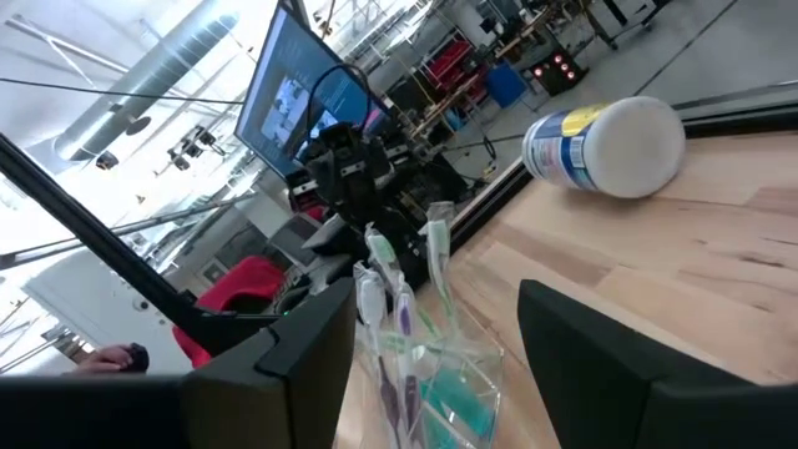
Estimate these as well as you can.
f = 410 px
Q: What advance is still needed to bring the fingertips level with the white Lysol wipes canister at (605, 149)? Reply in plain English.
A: In the gripper's forward direction, the gap from the tips to the white Lysol wipes canister at (605, 149) measures 33.5 centimeters.
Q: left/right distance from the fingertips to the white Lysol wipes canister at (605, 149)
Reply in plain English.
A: Relative to the jaws, the side-to-side position of the white Lysol wipes canister at (605, 149) is 20.6 centimeters to the right.
